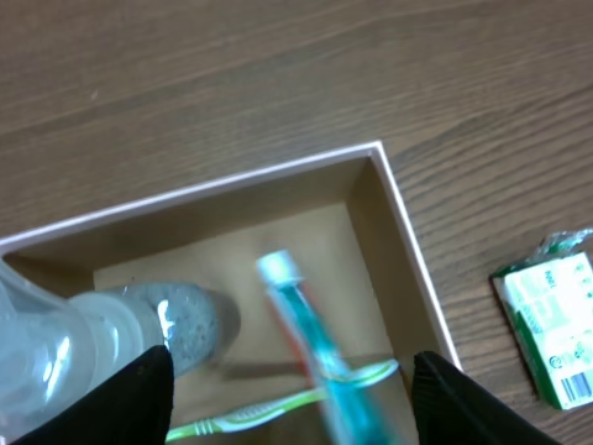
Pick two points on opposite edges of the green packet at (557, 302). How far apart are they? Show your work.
Real span: about 9.9 cm
Edges: (539, 249), (590, 401)
Span in pixels = sqrt((590 - 539)^2 + (401 - 249)^2) = 160 px
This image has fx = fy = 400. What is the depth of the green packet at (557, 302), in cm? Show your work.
Distance from the camera = focal length * real span / span in pixels = 400 * 9.9 / 160 = 24.8 cm
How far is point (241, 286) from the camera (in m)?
0.272
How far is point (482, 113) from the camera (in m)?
0.305
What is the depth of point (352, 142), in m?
0.297
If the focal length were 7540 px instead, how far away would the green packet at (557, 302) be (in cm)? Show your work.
Distance from the camera = focal length * real span / span in pixels = 7540 * 9.9 / 160 = 466.5 cm
